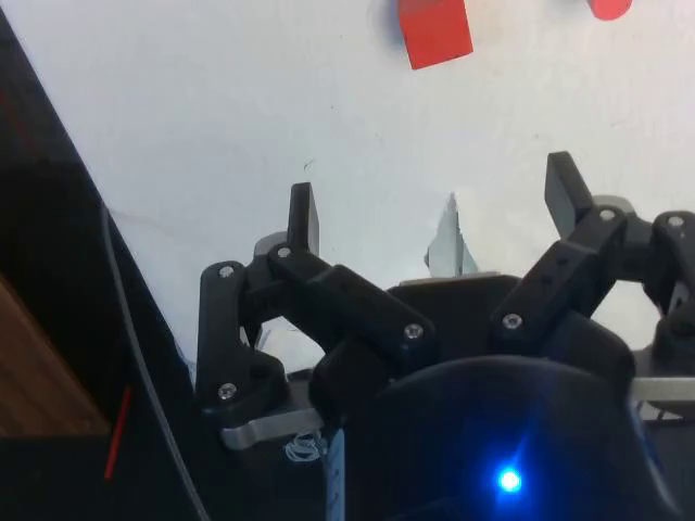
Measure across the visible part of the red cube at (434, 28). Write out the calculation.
True size ≈ 5.0 cm
Edge pixels: (403, 35), (468, 22)
Size in pixels = √((468 − 403)² + (35 − 22)²) = 66 px
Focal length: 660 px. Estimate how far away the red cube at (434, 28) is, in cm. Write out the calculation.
Distance from the camera = focal length × true size / size in pixels = 660 × 5.0 / 66 = 50.0 cm
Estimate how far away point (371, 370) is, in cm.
13.7
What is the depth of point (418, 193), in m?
0.70
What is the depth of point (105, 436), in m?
1.31
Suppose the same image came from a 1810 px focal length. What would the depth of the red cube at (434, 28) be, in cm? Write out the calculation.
Distance from the camera = focal length × true size / size in pixels = 1810 × 5.0 / 66 = 137.1 cm
